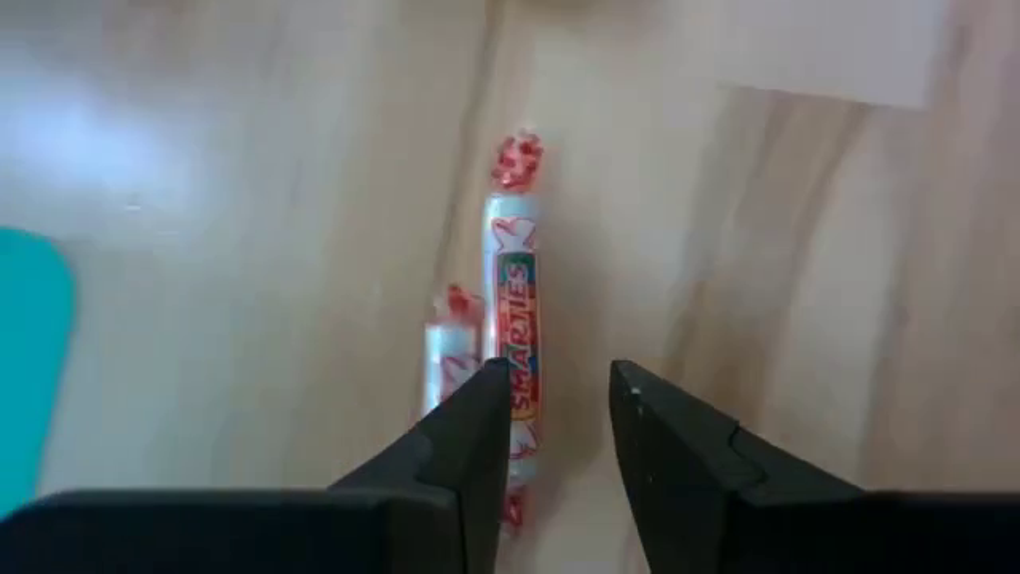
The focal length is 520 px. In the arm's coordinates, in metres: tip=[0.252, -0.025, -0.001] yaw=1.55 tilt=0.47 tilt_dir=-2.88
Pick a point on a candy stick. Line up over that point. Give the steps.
Candy stick: pixel (513, 345)
Going straight down, the gripper lands at: (564, 378)
Offset right in the image ≈ -0.011 m
Offset up in the image ≈ 0.008 m
Image right, in the arm's axes = (cos(yaw), sin(yaw)) = (cos(1.55), sin(1.55)) = (0.021, 1.000)
Image up, in the arm's axes = (-sin(yaw), cos(yaw)) = (-1.000, 0.021)
Move = offset right * image right + offset up * image up = -0.011 * (0.021, 1.000) + 0.008 * (-1.000, 0.021) = (-0.008, -0.011) m
Target = tip + move = (0.252, -0.025) + (-0.008, -0.011) = (0.244, -0.036) m
Distance to move = sqrt((-0.008)^2 + (-0.011)^2) = 0.014 m
Lined up to begin with (within 0.02 m)? 0.014 < 0.02, so yes
